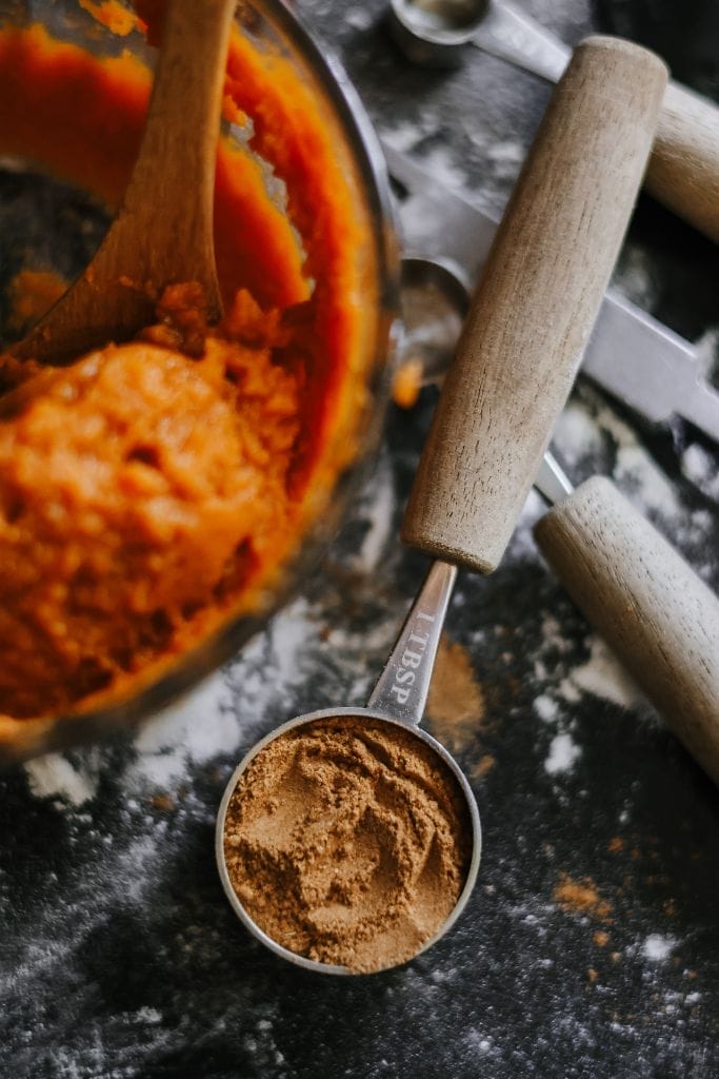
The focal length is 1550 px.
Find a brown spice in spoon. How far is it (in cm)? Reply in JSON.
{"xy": [347, 842], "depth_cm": 24.4}
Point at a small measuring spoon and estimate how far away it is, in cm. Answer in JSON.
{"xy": [506, 380], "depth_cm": 24.6}
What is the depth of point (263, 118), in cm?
24.4
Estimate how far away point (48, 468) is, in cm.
22.4
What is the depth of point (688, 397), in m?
0.27
